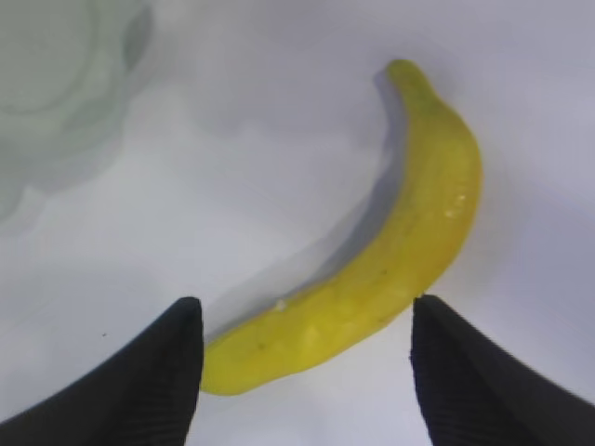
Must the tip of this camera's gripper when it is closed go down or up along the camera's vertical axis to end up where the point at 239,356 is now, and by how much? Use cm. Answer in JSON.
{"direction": "down", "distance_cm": 4.1}

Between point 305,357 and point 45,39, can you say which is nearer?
point 305,357

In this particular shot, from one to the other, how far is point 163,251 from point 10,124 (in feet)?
0.408

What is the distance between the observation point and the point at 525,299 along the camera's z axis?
0.228 meters

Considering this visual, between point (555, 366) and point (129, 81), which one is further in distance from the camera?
point (129, 81)

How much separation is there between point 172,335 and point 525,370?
69 millimetres

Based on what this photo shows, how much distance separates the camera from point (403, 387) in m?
0.242

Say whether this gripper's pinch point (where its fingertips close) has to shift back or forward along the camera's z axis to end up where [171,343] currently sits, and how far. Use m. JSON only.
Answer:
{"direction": "back", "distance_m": 0.025}

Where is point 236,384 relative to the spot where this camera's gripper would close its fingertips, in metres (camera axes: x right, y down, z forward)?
(-0.032, 0.056, 0.107)

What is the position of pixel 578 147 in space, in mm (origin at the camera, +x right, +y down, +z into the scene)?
(135, -29, 222)

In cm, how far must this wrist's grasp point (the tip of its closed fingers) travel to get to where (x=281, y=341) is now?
10.2

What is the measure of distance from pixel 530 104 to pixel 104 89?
23.2cm

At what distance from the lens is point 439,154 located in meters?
0.209

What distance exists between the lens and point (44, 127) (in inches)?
11.01

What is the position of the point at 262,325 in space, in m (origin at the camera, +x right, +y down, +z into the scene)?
(-0.017, 0.058, 0.225)

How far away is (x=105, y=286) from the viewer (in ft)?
0.905

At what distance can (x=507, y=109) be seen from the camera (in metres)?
0.227

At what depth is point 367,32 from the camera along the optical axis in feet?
0.788

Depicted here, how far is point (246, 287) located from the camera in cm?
25.7

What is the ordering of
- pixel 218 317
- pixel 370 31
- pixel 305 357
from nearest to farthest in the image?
pixel 305 357 → pixel 370 31 → pixel 218 317

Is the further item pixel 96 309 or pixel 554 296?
pixel 96 309

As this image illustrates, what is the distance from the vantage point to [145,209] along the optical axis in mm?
269

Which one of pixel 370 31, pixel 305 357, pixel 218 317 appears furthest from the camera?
pixel 218 317

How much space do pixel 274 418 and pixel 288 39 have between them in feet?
0.686

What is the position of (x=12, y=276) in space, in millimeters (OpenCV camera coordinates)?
(-178, 43, 289)

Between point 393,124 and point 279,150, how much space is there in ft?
0.205

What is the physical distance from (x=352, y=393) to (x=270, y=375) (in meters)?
0.053
